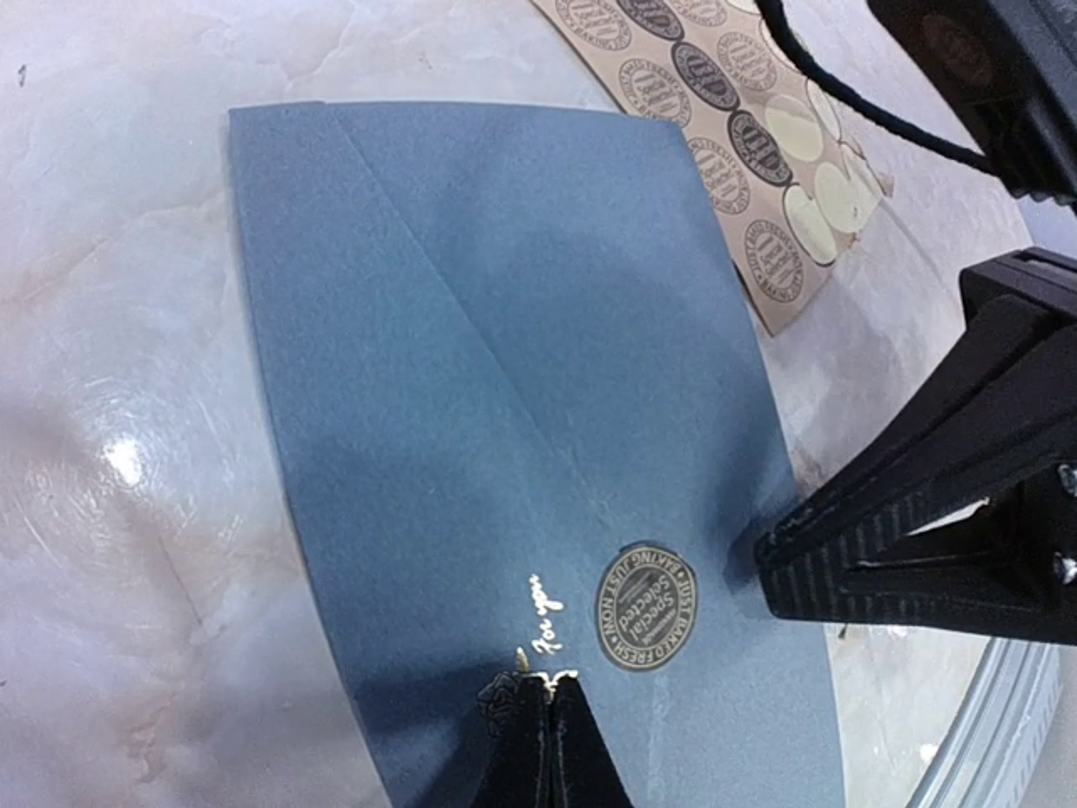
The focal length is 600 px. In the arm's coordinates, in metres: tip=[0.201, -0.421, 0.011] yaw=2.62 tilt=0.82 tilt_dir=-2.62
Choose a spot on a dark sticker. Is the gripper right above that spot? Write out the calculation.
Dark sticker: pixel (645, 610)
Going straight down, the gripper lands at: (534, 694)
Offset right in the picture ≈ 0.023 m
Offset up in the picture ≈ 0.013 m
Picture right, in the arm's axes = (cos(yaw), sin(yaw)) = (cos(2.62), sin(2.62)) = (-0.867, 0.498)
Picture up, in the arm's axes = (-sin(yaw), cos(yaw)) = (-0.498, -0.867)
Move = offset right * picture right + offset up * picture up = 0.023 * (-0.867, 0.498) + 0.013 * (-0.498, -0.867) = (-0.026, 0.000) m
Goal = tip + move = (0.201, -0.421) + (-0.026, 0.000) = (0.175, -0.421) m
Length of the move = sqrt((-0.026)^2 + 0.000^2) = 0.026 m
Lined up (within 0.02 m)? 0.026 >= 0.02, so no
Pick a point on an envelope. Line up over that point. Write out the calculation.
Envelope: pixel (529, 433)
Going straight down, the gripper lands at: (534, 694)
Offset right in the picture ≈ -0.001 m
Offset up in the picture ≈ 0.047 m
Picture right, in the arm's axes = (cos(yaw), sin(yaw)) = (cos(2.62), sin(2.62)) = (-0.867, 0.498)
Picture up, in the arm's axes = (-sin(yaw), cos(yaw)) = (-0.498, -0.867)
Move = offset right * picture right + offset up * picture up = -0.001 * (-0.867, 0.498) + 0.047 * (-0.498, -0.867) = (-0.023, -0.041) m
Goal = tip + move = (0.201, -0.421) + (-0.023, -0.041) = (0.178, -0.462) m
Length of the move = sqrt((-0.023)^2 + (-0.041)^2) = 0.047 m
Lined up to begin with (within 0.02 m)? 0.047 >= 0.02, so no
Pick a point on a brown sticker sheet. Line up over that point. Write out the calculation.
Brown sticker sheet: pixel (795, 189)
Going straight down, the gripper lands at: (534, 694)
Offset right in the picture ≈ 0.093 m
Offset up in the picture ≈ 0.129 m
Picture right, in the arm's axes = (cos(yaw), sin(yaw)) = (cos(2.62), sin(2.62)) = (-0.867, 0.498)
Picture up, in the arm's axes = (-sin(yaw), cos(yaw)) = (-0.498, -0.867)
Move = offset right * picture right + offset up * picture up = 0.093 * (-0.867, 0.498) + 0.129 * (-0.498, -0.867) = (-0.145, -0.066) m
Goal = tip + move = (0.201, -0.421) + (-0.145, -0.066) = (0.056, -0.487) m
Length of the move = sqrt((-0.145)^2 + (-0.066)^2) = 0.159 m
Lined up to begin with (within 0.02 m)? 0.159 >= 0.02, so no
